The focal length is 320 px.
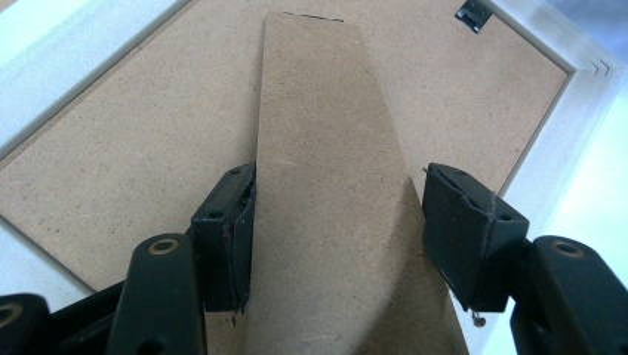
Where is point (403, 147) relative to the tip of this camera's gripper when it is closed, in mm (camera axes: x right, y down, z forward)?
(36, -22, 53)

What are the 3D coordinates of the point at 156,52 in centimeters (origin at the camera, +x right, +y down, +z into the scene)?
(-8.4, -6.7, 17.1)

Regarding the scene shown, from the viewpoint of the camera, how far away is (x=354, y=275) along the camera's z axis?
0.275 feet

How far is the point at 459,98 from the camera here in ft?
0.58

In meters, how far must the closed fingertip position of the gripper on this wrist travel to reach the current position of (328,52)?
0.08

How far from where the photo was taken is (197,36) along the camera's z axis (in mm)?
175

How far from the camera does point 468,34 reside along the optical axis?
19.2 cm

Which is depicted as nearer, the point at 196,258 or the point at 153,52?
the point at 196,258

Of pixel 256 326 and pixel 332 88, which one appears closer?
pixel 256 326

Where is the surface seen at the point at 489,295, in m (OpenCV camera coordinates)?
(0.041, 0.027, 0.073)

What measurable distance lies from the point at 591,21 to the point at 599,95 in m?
0.06

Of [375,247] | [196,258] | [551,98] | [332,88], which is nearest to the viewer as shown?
[196,258]

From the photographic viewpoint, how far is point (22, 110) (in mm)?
153

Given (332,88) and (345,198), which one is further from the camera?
(332,88)

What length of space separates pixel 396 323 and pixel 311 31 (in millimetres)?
136

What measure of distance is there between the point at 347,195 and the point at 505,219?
4.2 cm

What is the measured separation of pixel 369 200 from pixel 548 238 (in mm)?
45

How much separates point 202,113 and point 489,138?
15.1cm

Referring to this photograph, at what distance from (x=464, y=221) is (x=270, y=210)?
5.1 centimetres

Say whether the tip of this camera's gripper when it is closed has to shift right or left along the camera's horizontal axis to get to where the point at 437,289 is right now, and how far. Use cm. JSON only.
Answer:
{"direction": "right", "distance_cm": 2.3}

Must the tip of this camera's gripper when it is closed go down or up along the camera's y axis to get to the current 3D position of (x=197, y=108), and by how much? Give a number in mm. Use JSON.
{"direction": "up", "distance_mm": 41}

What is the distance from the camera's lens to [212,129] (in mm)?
159

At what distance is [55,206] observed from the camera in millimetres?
145

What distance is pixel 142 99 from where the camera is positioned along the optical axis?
163 millimetres

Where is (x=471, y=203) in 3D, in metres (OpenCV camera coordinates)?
(0.038, 0.006, 0.077)

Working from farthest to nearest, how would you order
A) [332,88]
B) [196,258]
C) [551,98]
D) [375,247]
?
[551,98]
[332,88]
[375,247]
[196,258]

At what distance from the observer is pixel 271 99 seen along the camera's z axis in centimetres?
12.2
